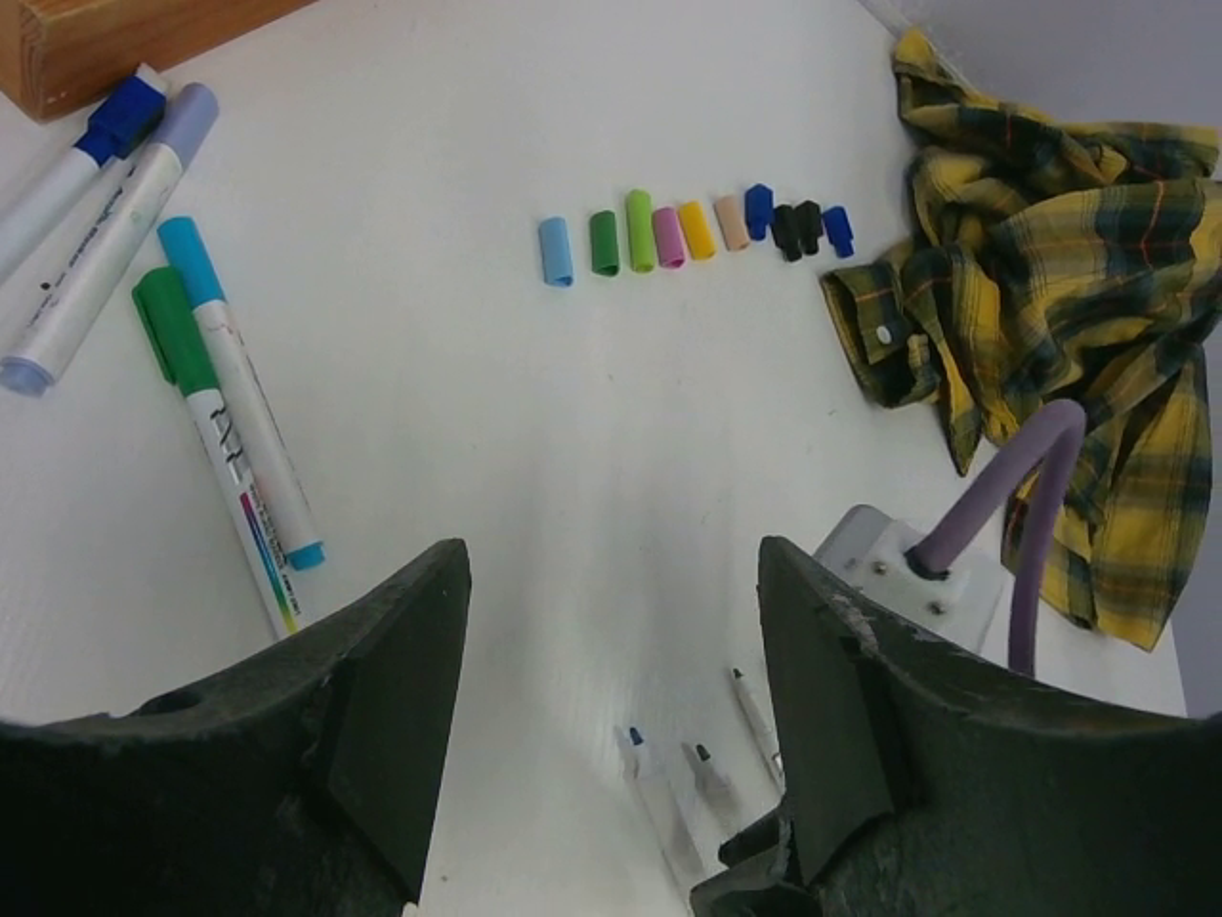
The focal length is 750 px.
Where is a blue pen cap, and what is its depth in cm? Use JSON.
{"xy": [188, 258], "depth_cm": 24.0}
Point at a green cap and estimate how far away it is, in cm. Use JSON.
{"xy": [163, 304], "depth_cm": 23.2}
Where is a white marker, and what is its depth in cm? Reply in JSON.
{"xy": [65, 316], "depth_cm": 21.4}
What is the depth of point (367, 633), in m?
0.095
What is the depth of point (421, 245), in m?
0.304
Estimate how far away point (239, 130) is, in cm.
26.9
